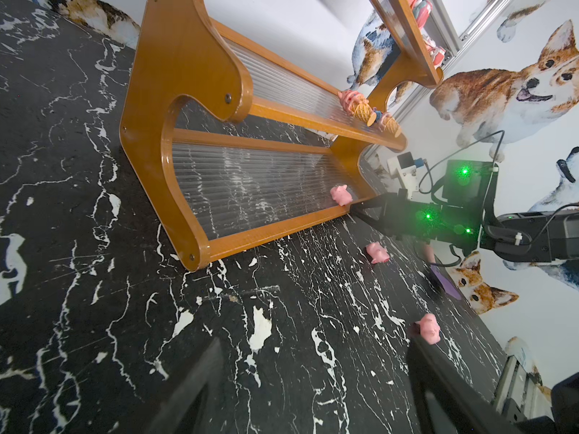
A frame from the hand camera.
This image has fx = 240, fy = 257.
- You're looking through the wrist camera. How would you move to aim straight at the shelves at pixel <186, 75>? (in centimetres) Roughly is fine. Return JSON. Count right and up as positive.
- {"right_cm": -10, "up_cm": 9}
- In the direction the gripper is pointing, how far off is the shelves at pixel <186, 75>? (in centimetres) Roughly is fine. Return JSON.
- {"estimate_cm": 16}
